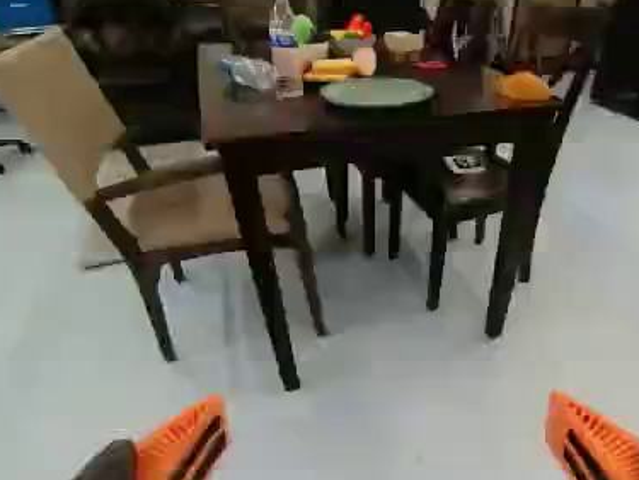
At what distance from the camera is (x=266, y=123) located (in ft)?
2.772

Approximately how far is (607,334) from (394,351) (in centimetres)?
71.7

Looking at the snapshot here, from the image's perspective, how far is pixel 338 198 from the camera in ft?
6.380

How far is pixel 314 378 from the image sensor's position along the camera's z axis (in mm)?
1153

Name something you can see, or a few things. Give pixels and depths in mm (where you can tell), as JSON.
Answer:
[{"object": "beige armchair", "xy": [195, 211], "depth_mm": 1224}, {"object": "clear bottle", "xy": [285, 48]}, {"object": "dark table", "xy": [423, 131], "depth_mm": 855}, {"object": "bare green plate", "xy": [377, 96], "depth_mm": 964}]

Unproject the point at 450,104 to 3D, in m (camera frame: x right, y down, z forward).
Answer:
(0.285, -0.288, 0.912)

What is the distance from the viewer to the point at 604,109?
3456mm

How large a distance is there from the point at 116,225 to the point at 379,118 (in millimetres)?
683

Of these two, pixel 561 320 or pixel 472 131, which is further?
pixel 561 320

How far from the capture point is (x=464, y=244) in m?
1.723

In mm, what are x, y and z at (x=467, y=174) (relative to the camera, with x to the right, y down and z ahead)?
(487, -217, 1343)

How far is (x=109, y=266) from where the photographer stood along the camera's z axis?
1.792 meters

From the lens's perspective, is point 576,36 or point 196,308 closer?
point 576,36

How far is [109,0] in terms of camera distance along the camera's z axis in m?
3.290

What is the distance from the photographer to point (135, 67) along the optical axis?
3.253 metres

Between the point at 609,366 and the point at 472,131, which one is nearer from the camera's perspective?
the point at 472,131

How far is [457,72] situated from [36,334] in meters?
1.543

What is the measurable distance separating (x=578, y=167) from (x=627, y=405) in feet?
6.096
